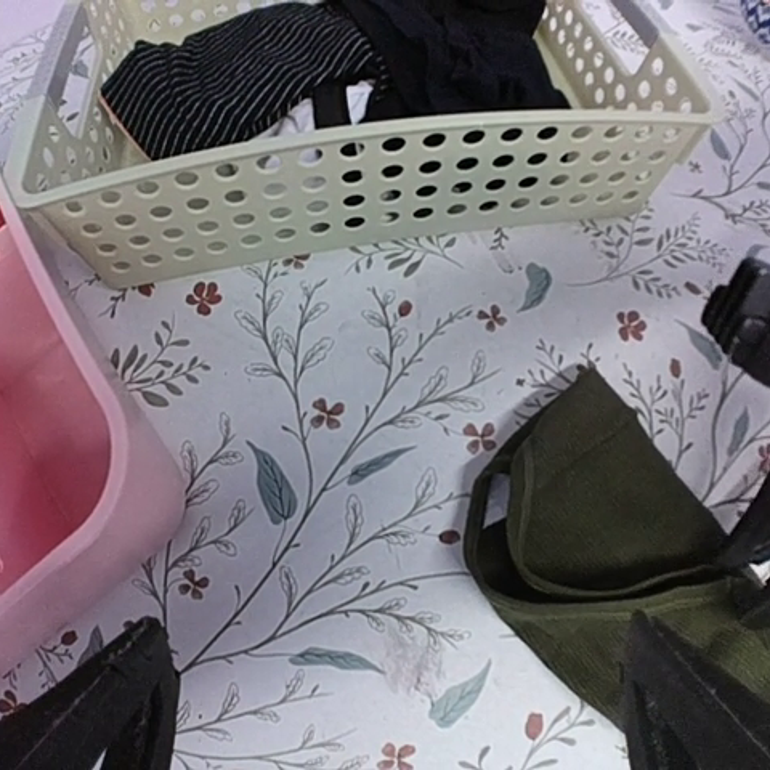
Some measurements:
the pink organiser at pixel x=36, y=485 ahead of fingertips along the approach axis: 8.8 cm
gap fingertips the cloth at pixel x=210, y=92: 25.1 cm
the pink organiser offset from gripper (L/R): 14.9 cm to the left
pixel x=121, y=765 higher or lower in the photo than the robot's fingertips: lower
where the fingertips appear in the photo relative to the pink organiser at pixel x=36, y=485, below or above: below
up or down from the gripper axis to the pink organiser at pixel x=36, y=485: down
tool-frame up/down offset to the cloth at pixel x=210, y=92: 11.3 cm up
